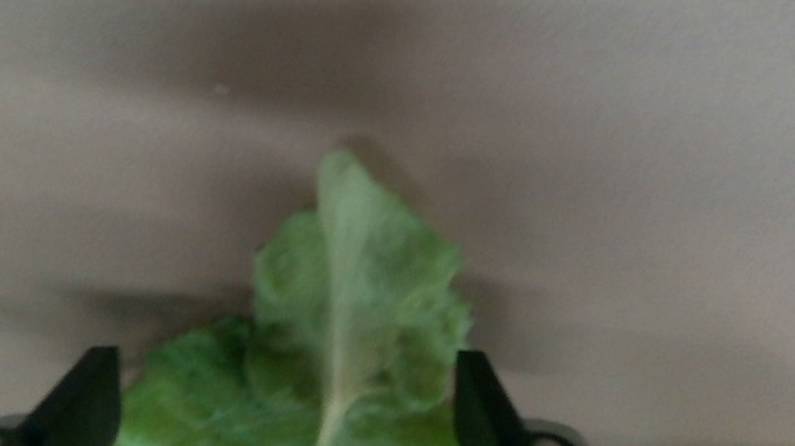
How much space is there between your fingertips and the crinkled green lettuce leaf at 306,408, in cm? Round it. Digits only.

1

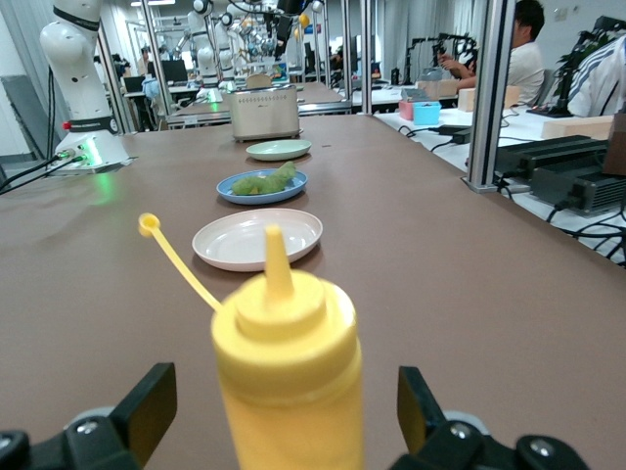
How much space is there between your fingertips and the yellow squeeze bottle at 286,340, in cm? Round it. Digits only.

3

